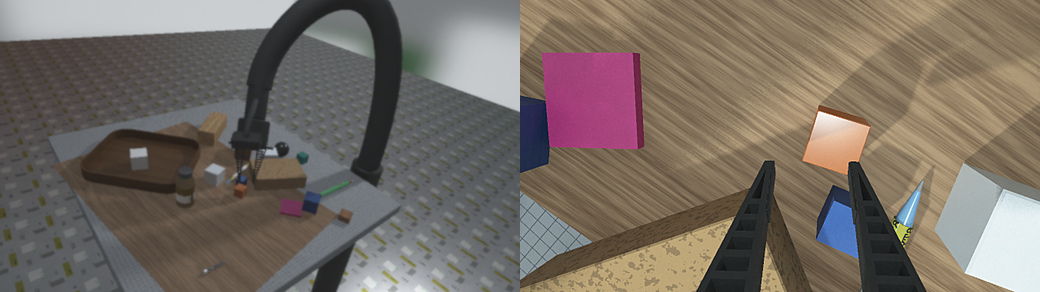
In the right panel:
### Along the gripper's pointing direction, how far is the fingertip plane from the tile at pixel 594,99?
0.04m

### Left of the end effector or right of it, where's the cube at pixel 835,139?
Right

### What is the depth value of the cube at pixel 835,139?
0.14m

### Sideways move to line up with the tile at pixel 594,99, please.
Left: 0.11m

